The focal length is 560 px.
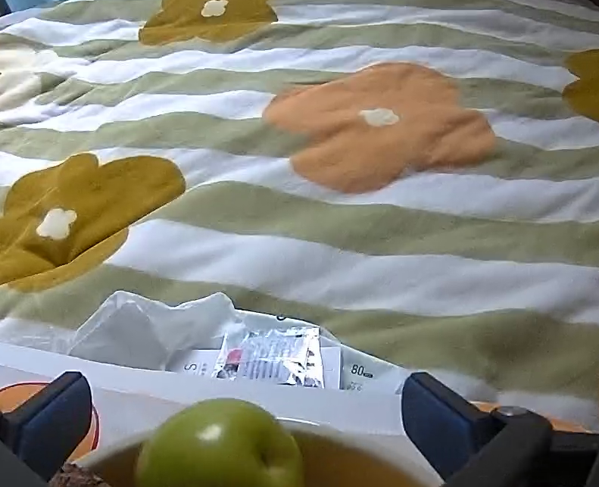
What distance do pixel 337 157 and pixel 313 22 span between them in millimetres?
364

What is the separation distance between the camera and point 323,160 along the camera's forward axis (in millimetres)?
651

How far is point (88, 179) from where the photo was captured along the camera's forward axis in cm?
67.0

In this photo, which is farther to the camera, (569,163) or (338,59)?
(338,59)

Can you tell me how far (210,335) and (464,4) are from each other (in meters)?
0.76

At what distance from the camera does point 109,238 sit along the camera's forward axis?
59.3 centimetres

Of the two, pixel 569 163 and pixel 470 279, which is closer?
pixel 470 279

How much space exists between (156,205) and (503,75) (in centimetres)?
51.7

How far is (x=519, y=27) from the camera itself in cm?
84.8

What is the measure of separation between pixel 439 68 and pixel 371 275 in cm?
39.2

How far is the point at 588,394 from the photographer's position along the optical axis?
41.2 centimetres

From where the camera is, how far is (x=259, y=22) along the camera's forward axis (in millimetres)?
925

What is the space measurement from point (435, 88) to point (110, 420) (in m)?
0.64

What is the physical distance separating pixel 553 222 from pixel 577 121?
0.20 meters

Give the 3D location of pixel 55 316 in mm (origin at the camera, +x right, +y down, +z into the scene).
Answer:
(-234, 71, 508)

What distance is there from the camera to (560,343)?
17.54 inches

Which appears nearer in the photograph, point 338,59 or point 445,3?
point 338,59

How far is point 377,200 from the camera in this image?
606mm

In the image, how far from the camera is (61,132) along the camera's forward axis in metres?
0.78

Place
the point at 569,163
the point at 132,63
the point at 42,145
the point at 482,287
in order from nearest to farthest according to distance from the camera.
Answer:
the point at 482,287 → the point at 569,163 → the point at 42,145 → the point at 132,63

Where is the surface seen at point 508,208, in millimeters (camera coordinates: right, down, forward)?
(225, -37, 578)

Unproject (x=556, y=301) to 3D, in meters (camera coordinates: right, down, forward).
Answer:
(0.234, 0.052, 0.473)

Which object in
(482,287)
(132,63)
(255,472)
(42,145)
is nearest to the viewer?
(255,472)
